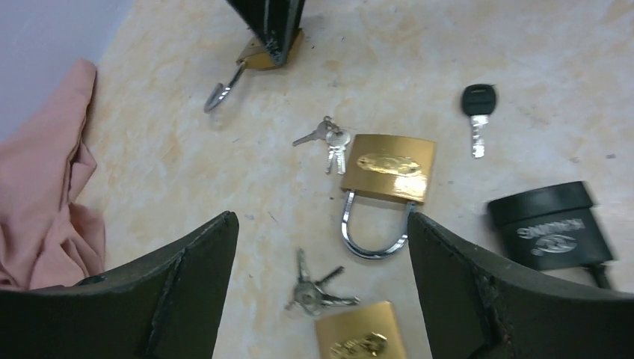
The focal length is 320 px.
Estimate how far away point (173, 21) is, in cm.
49.2
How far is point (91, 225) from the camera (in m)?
0.35
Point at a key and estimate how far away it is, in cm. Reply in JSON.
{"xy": [478, 102], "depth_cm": 25.3}
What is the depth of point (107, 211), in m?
0.38
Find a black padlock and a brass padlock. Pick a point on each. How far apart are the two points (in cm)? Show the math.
Black padlock: pixel (544, 224), depth ~ 18.6 cm
Brass padlock: pixel (390, 161), depth ~ 24.9 cm
Gap in the image plane ~ 8.7 cm
Depth gap = 24.9 - 18.6 = 6.3 cm
Distance = sqrt(gap in the image plane**2 + depth gap**2) = sqrt(8.7**2 + 6.3**2) = 10.7 cm
